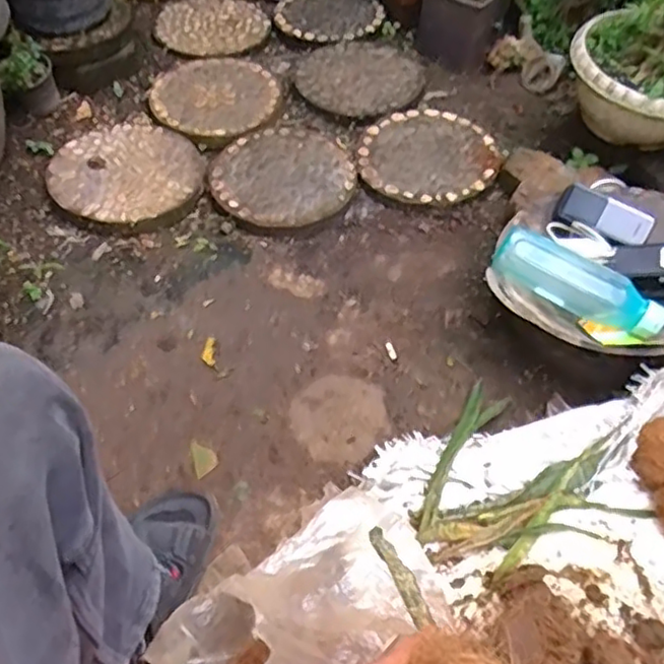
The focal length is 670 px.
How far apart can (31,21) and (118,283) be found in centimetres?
49.0

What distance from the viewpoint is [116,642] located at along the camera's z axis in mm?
540

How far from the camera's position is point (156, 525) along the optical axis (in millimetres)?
740

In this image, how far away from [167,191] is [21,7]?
0.376 m

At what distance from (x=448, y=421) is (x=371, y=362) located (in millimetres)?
135

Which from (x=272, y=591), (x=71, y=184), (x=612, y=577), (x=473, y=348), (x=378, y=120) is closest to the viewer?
(x=272, y=591)

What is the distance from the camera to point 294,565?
66.5cm

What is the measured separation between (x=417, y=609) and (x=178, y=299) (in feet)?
2.142

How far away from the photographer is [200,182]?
1.098 metres

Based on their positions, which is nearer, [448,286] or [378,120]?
[448,286]

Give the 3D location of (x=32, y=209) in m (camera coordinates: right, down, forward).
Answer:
(-0.474, -0.194, 1.055)

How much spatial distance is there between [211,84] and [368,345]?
619mm

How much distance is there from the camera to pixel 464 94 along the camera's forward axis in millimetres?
1280

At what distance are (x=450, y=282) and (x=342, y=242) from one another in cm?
18.6

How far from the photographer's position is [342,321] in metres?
0.978

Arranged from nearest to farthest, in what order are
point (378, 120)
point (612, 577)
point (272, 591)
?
1. point (272, 591)
2. point (612, 577)
3. point (378, 120)

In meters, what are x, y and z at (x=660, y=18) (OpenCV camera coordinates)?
(0.479, -0.456, 0.971)

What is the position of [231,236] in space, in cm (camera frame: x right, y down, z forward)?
(-16.0, -15.3, 106.3)

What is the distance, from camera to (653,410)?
2.669 ft

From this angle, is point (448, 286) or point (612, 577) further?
point (448, 286)

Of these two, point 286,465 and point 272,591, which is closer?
point 272,591

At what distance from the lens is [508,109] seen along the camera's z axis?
1262 millimetres

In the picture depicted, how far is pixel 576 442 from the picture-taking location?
0.804 m
